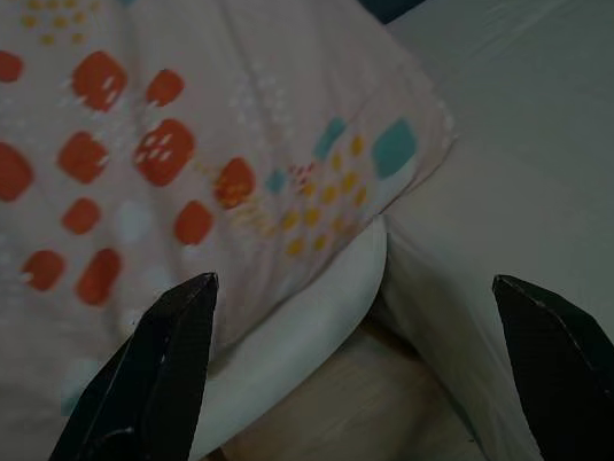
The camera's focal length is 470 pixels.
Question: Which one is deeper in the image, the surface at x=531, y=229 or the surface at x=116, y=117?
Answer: surface at x=531, y=229

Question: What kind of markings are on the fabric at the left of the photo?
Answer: Rounded blotches and small dots

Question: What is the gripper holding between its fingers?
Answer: Nothing, it is open

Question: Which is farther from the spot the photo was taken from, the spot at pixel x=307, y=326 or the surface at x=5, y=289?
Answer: spot at pixel x=307, y=326

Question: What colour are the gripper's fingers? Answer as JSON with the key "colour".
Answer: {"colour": "black"}

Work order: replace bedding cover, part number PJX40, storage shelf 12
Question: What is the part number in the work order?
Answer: PJX40

